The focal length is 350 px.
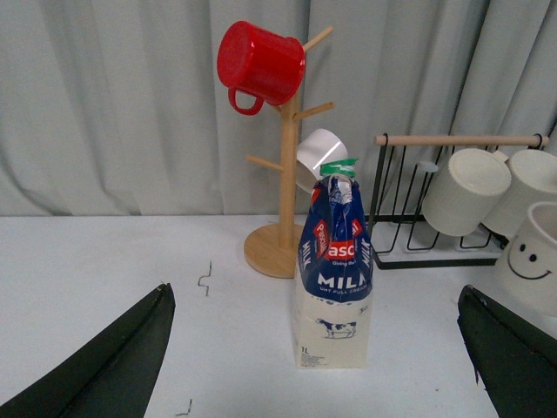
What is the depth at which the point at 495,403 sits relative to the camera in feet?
0.281

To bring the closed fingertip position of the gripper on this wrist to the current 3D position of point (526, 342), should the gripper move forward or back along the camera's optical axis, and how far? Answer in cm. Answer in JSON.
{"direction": "back", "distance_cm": 2.6}

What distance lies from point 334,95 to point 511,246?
292 millimetres

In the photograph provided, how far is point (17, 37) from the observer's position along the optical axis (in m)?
0.428

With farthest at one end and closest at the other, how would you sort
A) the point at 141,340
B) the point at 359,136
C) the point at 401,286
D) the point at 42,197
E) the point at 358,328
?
the point at 42,197, the point at 359,136, the point at 401,286, the point at 358,328, the point at 141,340

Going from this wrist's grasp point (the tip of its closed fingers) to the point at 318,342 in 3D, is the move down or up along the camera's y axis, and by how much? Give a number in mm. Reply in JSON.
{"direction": "down", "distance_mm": 102}

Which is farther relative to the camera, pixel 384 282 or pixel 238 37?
pixel 384 282

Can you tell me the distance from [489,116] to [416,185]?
0.149 meters

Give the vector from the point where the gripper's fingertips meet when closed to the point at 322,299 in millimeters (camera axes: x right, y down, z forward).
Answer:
(29, 51, 196)

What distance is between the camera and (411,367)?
1.202 feet

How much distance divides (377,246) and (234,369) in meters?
0.297

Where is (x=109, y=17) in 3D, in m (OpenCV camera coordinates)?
(-0.206, -0.239, 0.419)

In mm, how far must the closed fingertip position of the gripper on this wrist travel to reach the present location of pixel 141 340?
47

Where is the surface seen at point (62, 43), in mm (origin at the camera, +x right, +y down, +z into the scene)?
(-275, -218, 437)

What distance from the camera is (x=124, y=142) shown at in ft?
1.685

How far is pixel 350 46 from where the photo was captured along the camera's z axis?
1.491 feet

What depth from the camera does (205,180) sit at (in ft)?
1.869

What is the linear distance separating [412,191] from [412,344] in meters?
0.287

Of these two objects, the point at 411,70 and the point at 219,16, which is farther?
the point at 411,70

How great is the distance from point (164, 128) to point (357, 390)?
42.3 cm

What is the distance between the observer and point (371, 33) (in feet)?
1.472

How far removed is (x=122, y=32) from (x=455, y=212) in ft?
1.569

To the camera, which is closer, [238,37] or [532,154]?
[238,37]

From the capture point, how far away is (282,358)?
1.229 feet

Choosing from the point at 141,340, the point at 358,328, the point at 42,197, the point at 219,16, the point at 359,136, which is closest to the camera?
the point at 141,340

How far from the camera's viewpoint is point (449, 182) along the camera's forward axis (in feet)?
1.402

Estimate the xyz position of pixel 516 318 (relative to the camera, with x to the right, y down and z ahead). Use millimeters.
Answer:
(58, 25, 83)
